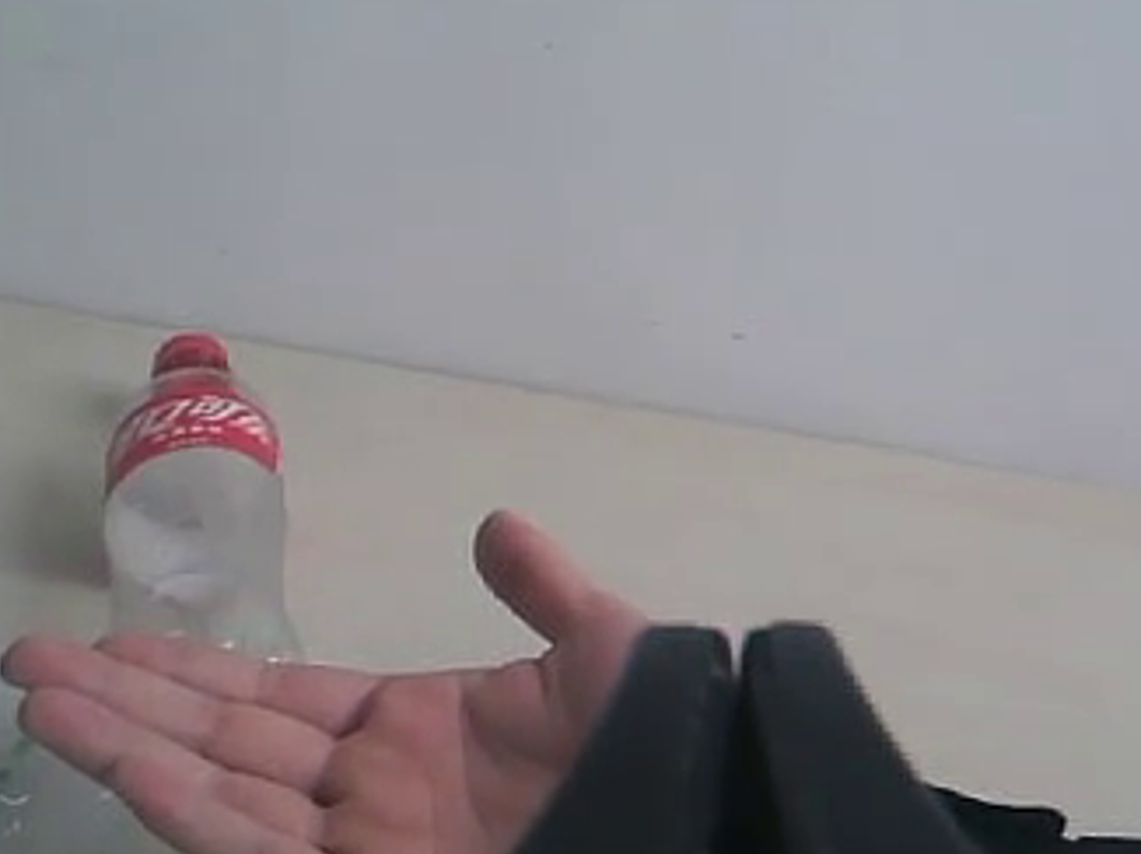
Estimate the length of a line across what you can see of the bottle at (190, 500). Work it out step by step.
Physical size ≈ 6.0 cm
Edges: (106, 508), (280, 493)
Size in the image = √((280 - 106)² + (508 - 493)²) = 175 px
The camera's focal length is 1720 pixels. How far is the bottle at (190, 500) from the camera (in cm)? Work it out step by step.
Distance = focal length · physical size / size in the image = 1720 · 6.0 / 175 = 59.0 cm
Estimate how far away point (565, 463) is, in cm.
75.7
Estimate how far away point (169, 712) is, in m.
0.390
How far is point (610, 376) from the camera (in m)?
0.817
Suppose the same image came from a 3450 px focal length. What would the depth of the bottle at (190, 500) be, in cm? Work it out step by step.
Distance = focal length · physical size / size in the image = 3450 · 6.0 / 175 = 118.3 cm
